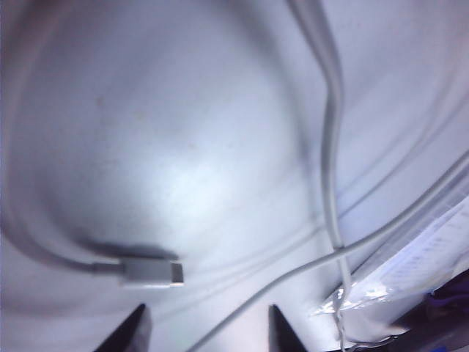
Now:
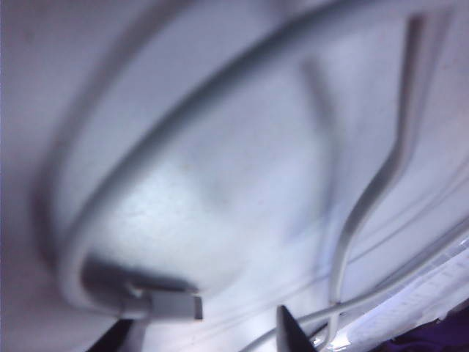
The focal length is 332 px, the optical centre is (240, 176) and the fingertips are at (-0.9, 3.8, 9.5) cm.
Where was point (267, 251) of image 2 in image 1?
[251, 200]
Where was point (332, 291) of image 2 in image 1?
[333, 238]
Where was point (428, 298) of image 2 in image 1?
[452, 242]
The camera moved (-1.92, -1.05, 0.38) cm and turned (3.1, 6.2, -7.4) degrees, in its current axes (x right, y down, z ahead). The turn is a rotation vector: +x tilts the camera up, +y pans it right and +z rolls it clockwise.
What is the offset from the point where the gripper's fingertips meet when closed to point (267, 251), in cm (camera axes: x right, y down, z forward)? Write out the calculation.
In image 1: (251, 200)
Lens distortion: small
With the camera's turn undone = (251, 200) rotated by (-3.1, -6.2, 7.4) degrees = (211, 217)
Disparity in x = 211 - 267 = -56 px
Pixels from centre = 211 - 240 = -29 px
Depth = (focal length * move right - pixels from centre * move ahead) / disparity = (332 * (-1.92) - (-29) * 0.38) / (-56) = (-637.44 - (-11.02)) / (-56) = -626.42 / (-56) = 11.2 cm
Right of the camera = (x - centre x) * depth / focal length = (267 - 240) * 11.2 / 332 = 0.9 cm
Down from the camera = (y - centre y) * depth / focal length = (251 - 176) * 11.2 / 332 = 2.5 cm
Offset = (right, down, depth) - fingertips = (0.9, 2.5, 11.2) - (-0.9, 3.8, 9.5) = (1.8, -1.3, 1.7) cm
Between the fingers? no
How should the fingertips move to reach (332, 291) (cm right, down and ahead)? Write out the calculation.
In image 1: (333, 238)
Lens distortion: small
With the camera's turn undone = (333, 238) rotated by (-3.1, -6.2, 7.4) degrees = (287, 264)
Disparity in x = 287 - 332 = -45 px
Pixels from centre = 287 - 240 = 47 px
Depth = (focal length * move right - pixels from centre * move ahead) / disparity = (332 * (-1.92) - 47 * 0.38) / (-45) = (-637.44 - 17.86) / (-45) = -655.3 / (-45) = 14.6 cm
Right of the camera = (x - centre x) * depth / focal length = (332 - 240) * 14.6 / 332 = 4.0 cm
Down from the camera = (y - centre y) * depth / focal length = (291 - 176) * 14.6 / 332 = 5.1 cm
Offset = (right, down, depth) - fingertips = (4.0, 5.1, 14.6) - (-0.9, 3.8, 9.5) = (4.9, 1.3, 5.1) cm
Between the fingers? no
